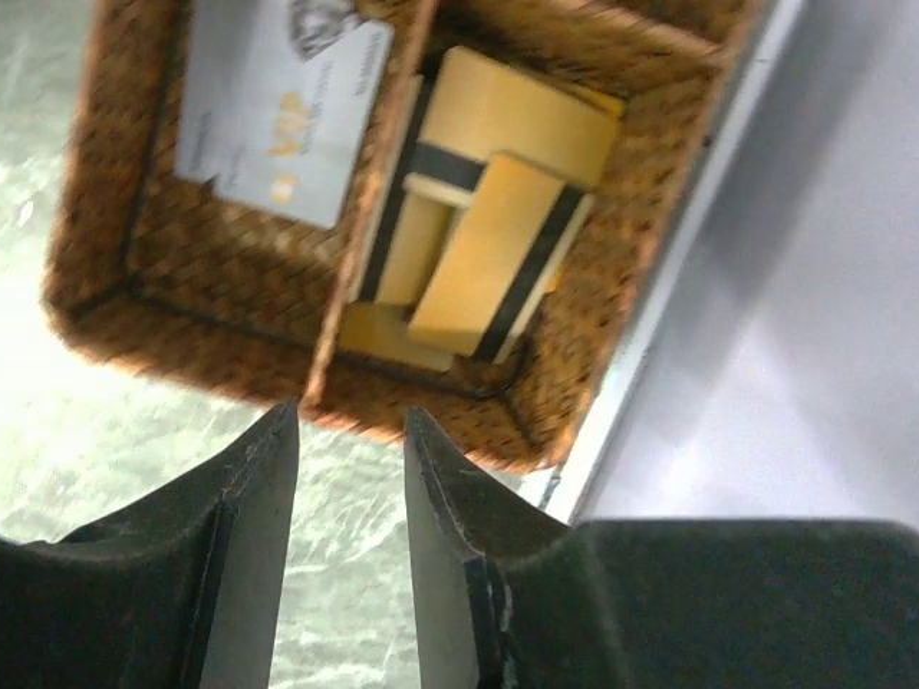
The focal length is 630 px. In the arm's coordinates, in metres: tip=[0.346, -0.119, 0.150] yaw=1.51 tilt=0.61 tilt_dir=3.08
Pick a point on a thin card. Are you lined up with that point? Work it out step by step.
Thin card: pixel (320, 49)
Spot straight below the gripper: (361, 304)
Gap right in the picture ≈ -0.016 m
Gap up in the picture ≈ 0.107 m
Picture right, in the arm's axes = (cos(yaw), sin(yaw)) = (cos(1.51), sin(1.51)) = (0.061, 0.998)
Picture up, in the arm's axes = (-sin(yaw), cos(yaw)) = (-0.998, 0.061)
Move = gap right * picture right + gap up * picture up = -0.016 * (0.061, 0.998) + 0.107 * (-0.998, 0.061) = (-0.108, -0.009) m
New position = tip + move = (0.346, -0.119) + (-0.108, -0.009) = (0.238, -0.128) m
Distance to move = sqrt((-0.108)^2 + (-0.009)^2) = 0.108 m
Lined up (within 0.02 m)? 0.108 >= 0.02, so no
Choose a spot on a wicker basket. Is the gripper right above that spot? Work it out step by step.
Wicker basket: pixel (197, 286)
Spot straight below the gripper: (361, 304)
Gap right in the picture ≈ -0.074 m
Gap up in the picture ≈ 0.009 m
Picture right, in the arm's axes = (cos(yaw), sin(yaw)) = (cos(1.51), sin(1.51)) = (0.061, 0.998)
Picture up, in the arm's axes = (-sin(yaw), cos(yaw)) = (-0.998, 0.061)
Move = gap right * picture right + gap up * picture up = -0.074 * (0.061, 0.998) + 0.009 * (-0.998, 0.061) = (-0.013, -0.073) m
New position = tip + move = (0.346, -0.119) + (-0.013, -0.073) = (0.333, -0.192) m
Distance to move = sqrt((-0.013)^2 + (-0.073)^2) = 0.074 m
Lined up (within 0.02 m)? 0.074 >= 0.02, so no
